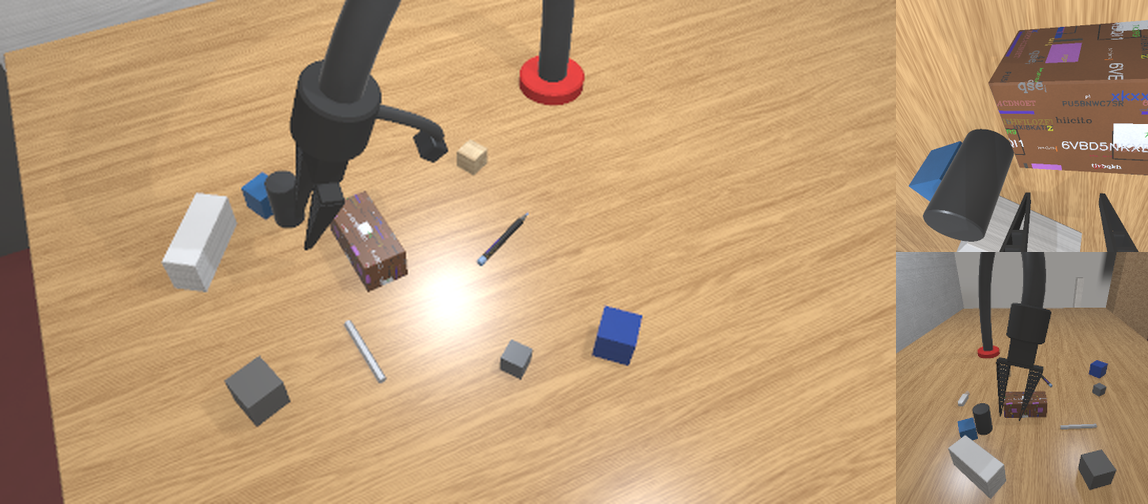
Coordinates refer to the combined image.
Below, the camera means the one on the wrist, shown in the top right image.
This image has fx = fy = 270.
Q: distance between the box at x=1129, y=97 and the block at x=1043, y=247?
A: 18.9 cm.
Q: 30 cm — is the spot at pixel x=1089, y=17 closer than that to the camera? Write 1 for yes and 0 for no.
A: 1
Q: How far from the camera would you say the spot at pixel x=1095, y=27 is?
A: 11.7 cm.
